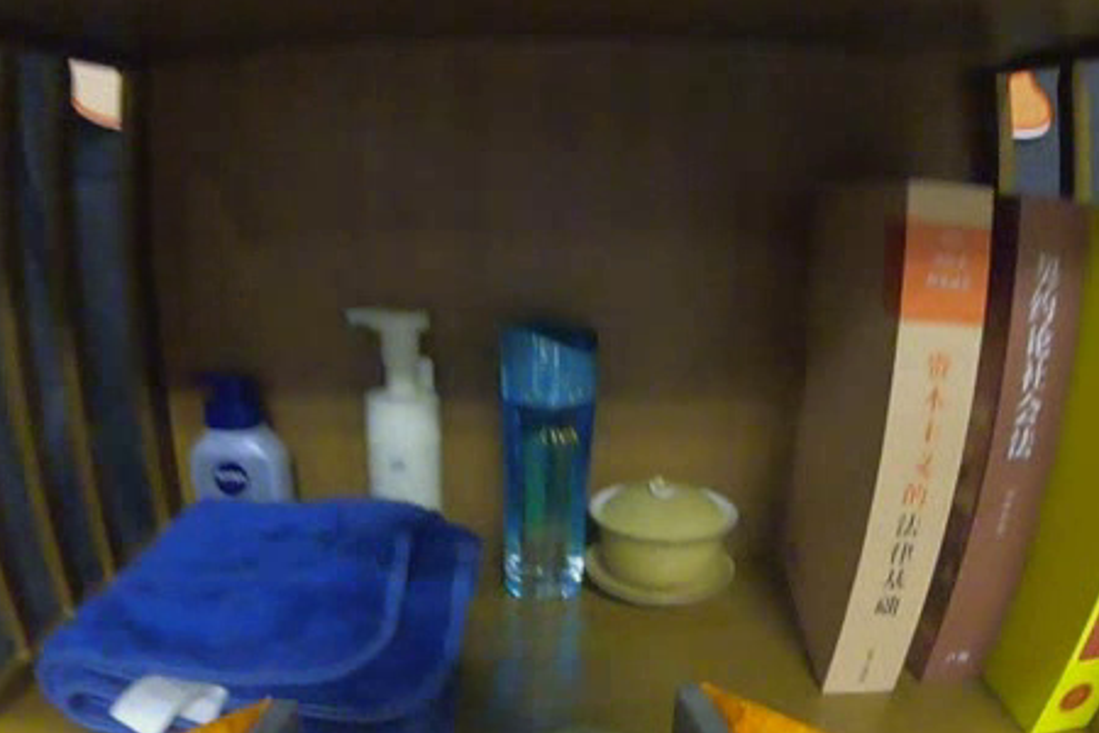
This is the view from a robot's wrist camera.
### Jaw opening for the lidded cup at (663, 538)? I need it in centimeters.
7.7

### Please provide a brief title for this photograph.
Toiletries, Towel and Books on a Shelf

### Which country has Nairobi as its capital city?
Kenya

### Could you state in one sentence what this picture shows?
The picture shows a shelf compartment holding a folded blue towel, several bottles, a lidded cup on a saucer and a few upright books.

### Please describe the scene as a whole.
The slightly blurry photograph looks into a dim, brown shelf compartment. A folded blue towel lies at the left in front of two pump bottles, while a clear blue bottle and a pale green lidded cup stand near the middle. Books stand upright at the right, and the tips of a gripper with orange parts are visible along the bottom edge.

### How far off is the lidded cup at (663, 538) from the object at (548, 460)? I need it in centimeters.
8.1

